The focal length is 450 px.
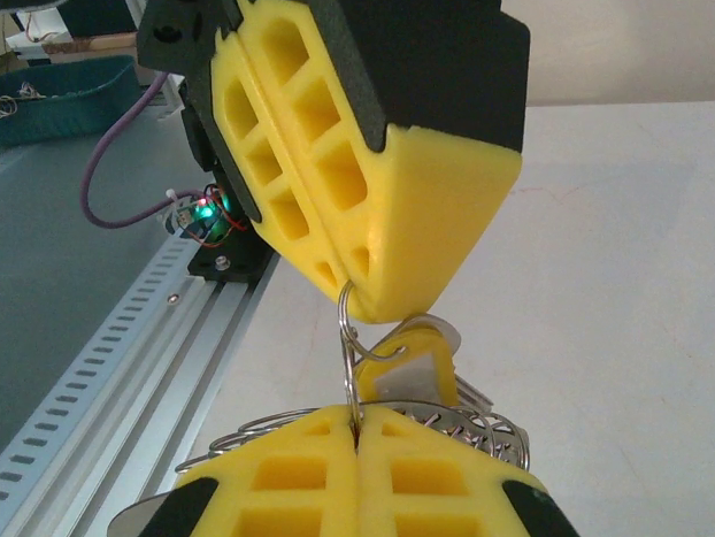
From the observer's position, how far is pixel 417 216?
7.7cm

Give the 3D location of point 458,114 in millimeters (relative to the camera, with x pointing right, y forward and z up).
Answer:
(17, 77, 26)

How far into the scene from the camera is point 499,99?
0.086 meters

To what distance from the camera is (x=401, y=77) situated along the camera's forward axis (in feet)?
0.228

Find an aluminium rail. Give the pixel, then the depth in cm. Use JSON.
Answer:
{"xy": [125, 371], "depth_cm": 33.0}

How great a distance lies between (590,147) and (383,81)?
49.6 centimetres

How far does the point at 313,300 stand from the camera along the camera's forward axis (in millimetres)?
362

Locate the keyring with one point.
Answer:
[348,358]

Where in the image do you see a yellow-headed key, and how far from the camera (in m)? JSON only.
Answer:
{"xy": [422, 366], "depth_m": 0.100}

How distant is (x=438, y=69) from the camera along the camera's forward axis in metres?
0.075

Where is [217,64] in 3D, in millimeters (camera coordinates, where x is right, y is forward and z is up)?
(-29, 93, 42)

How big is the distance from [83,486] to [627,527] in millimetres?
301

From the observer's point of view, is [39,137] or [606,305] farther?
[39,137]

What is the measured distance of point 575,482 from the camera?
23.9 centimetres

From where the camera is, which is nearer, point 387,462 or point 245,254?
point 387,462

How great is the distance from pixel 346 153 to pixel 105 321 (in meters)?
0.367

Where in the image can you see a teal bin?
(56, 96)

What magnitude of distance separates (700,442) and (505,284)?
0.499 ft

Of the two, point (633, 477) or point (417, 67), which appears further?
point (633, 477)

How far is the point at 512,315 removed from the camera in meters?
0.329

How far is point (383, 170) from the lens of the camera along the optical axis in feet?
0.234
